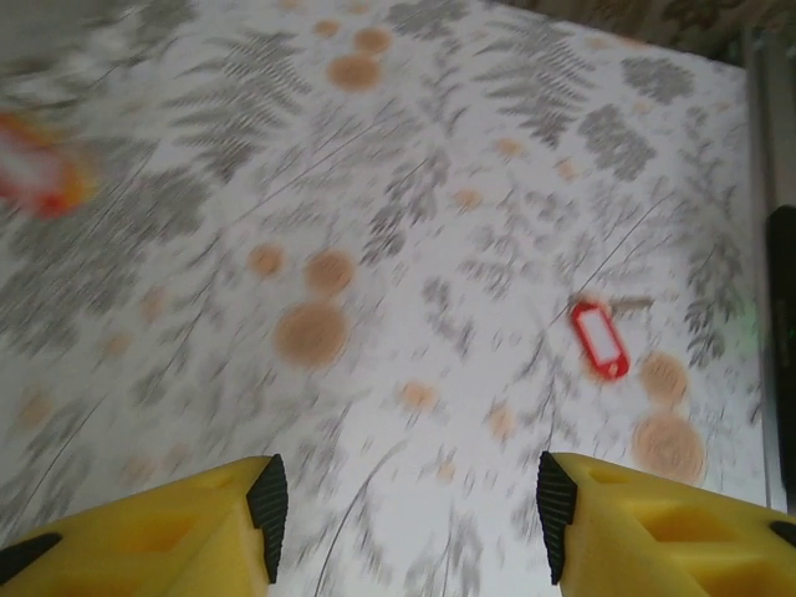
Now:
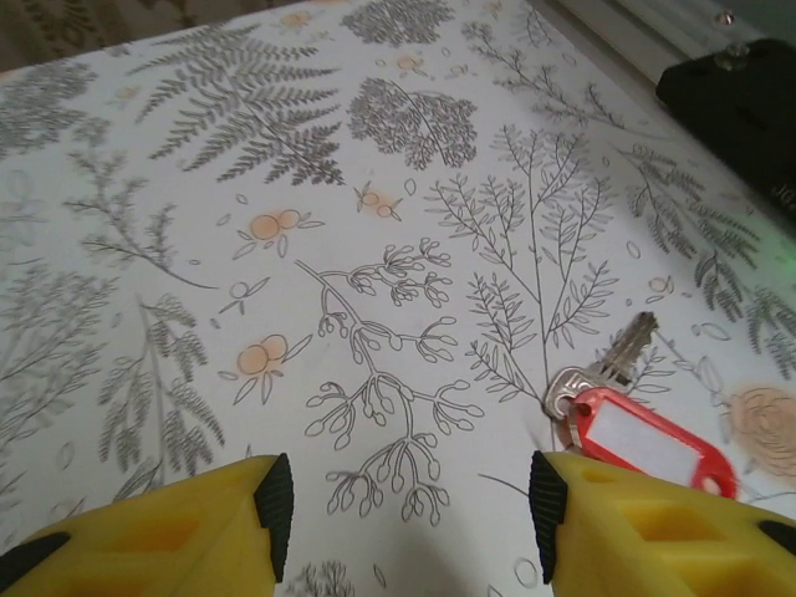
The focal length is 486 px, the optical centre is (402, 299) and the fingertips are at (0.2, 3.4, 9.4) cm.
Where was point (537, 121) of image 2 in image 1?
[683, 185]
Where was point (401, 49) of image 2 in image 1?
[642, 98]
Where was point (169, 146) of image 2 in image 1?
[483, 77]
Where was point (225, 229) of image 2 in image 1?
[486, 135]
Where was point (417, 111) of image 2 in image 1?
[622, 138]
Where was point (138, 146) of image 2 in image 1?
[469, 67]
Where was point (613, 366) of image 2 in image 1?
[616, 305]
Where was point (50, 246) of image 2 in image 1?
[404, 92]
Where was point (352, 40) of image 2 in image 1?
[618, 76]
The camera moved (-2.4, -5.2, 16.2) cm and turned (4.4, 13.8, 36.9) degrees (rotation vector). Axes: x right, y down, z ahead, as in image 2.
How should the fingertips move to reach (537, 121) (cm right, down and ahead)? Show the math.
Same point in image 1: (683, 185)
Lens distortion: small
Corrected for the turn = (683, 185) rotated by (-4.4, -13.8, -36.9) degrees = (449, 133)
Parallax in x = 449 - 537 = -88 px
Pixels from centre = 449 - 402 = 47 px
Depth = (focal length × move right - pixels from centre × move ahead) / parallax = (486 × (-2.4) - 47 × 16.2) / (-88) = (-1166.4 - 761.4) / (-88) = -1927.8 / (-88) = 21.9 cm
Right of the camera = (x - centre x) × depth / focal length = (537 - 402) × 21.9 / 486 = 6.1 cm
Down from the camera = (y - centre y) × depth / focal length = (121 - 299) × 21.9 / 486 = -8.0 cm
From the fingertips = (right, down, depth) - fingertips = (6.1, -8.0, 21.9) - (0.2, 3.4, 9.4) = (5.9, -11.4, 12.5) cm
Would closing now pinch that exact spot? no
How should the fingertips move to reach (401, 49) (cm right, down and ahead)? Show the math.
Same point in image 1: (642, 98)
Lens distortion: small, but the shift is too small to rely on once the turn is undone
Estimated depth ≈ 25.7 cm
Right of the camera = (x - centre x) × depth / focal length = (401 - 402) × 25.7 / 486 = -0.1 cm
Down from the camera = (y - centre y) × depth / focal length = (49 - 299) × 25.7 / 486 = -13.2 cm
From the fingertips = (right, down, depth) - fingertips = (-0.1, -13.2, 25.7) - (0.2, 3.4, 9.4) = (-0.3, -16.6, 16.3) cm
Would closing now pinch that exact spot? no
